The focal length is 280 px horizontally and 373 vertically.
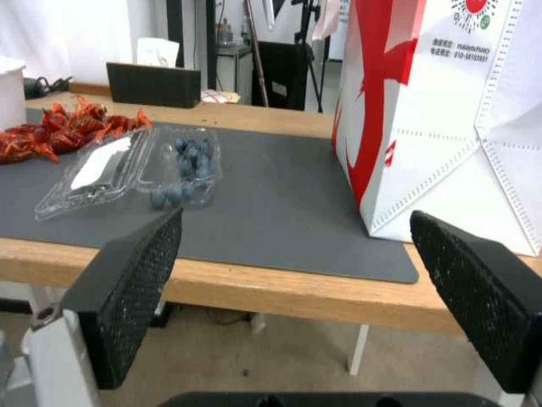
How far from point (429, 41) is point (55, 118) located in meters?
0.563

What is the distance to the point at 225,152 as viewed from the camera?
19.87 inches

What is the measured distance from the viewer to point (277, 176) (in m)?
0.437

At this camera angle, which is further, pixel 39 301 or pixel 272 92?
pixel 272 92

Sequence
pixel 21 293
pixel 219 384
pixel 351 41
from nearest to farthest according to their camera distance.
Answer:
pixel 351 41 → pixel 219 384 → pixel 21 293

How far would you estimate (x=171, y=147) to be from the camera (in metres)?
0.501

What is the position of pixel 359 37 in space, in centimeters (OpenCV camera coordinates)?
(11.3, -16.4, 35.0)

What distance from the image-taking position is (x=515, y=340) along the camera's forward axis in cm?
7.0

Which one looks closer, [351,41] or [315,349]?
[351,41]

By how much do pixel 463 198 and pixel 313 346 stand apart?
1004 millimetres

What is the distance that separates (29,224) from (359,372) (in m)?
1.146

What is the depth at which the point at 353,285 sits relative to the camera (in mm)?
257

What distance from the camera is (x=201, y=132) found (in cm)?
52.0

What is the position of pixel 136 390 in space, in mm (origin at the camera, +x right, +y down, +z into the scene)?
(-490, 495, 979)

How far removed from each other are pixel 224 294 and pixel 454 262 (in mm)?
195

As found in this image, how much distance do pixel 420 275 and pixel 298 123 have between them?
0.505 metres

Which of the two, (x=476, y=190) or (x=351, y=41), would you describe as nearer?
(x=476, y=190)

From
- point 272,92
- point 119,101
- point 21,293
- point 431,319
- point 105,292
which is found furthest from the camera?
point 272,92

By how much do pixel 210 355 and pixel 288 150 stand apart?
0.827 metres

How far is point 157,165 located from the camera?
17.10 inches

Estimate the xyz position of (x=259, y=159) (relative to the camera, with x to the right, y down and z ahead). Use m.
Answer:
(-0.022, -0.063, 0.489)

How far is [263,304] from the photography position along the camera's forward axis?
249mm

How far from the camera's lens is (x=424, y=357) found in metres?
1.209
